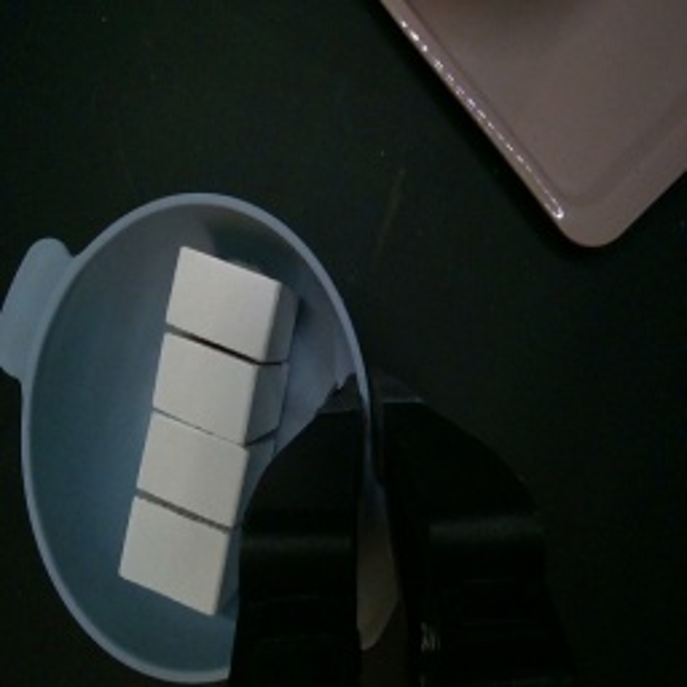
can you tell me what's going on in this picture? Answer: a black gripper is at the rim of a blue bowl holding a row of white blocks, with part of a pinkish tray nearby on a dark surface.
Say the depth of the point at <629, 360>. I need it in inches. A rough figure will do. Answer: 6 inches
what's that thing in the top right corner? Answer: it's the corner of a shiny pinkish tray.
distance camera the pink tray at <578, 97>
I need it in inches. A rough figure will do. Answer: 6 inches
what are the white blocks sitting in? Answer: the white blocks are sitting in a blue bowl.
